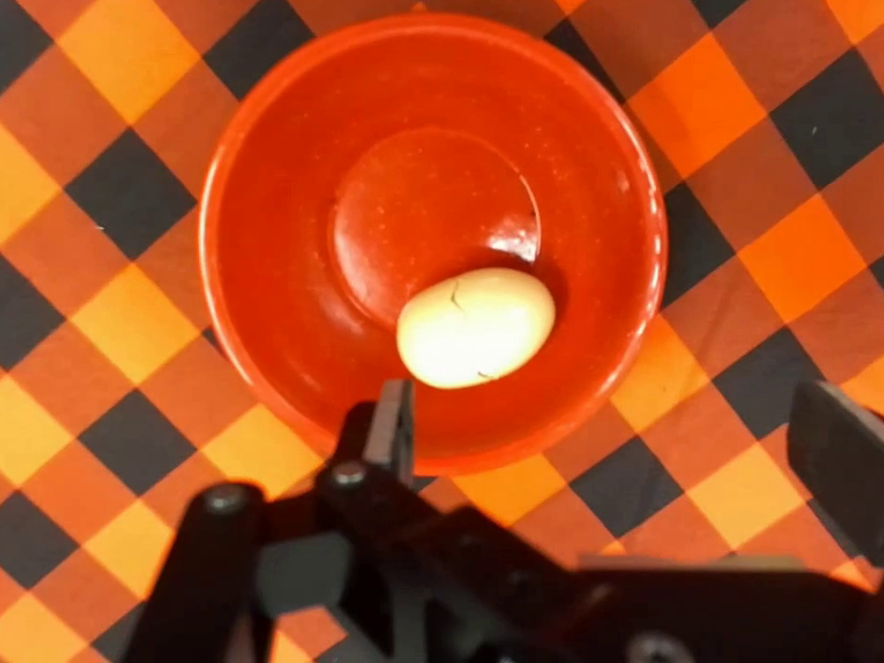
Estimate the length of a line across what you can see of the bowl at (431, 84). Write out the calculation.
Real size ≈ 16.1 cm
Opposite edges: (205, 183), (658, 300)
Apparent size = √((658 - 205)² + (300 - 183)²) = 468 px
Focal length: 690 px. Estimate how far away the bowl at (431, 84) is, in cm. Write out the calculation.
Distance from the camera = focal length · real size / apparent size = 690 · 16.1 / 468 = 23.7 cm
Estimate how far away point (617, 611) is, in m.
0.079
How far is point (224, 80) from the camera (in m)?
0.275
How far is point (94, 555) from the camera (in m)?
0.341
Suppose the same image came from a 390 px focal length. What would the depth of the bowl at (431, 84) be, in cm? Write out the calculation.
Distance from the camera = focal length · real size / apparent size = 390 · 16.1 / 468 = 13.4 cm
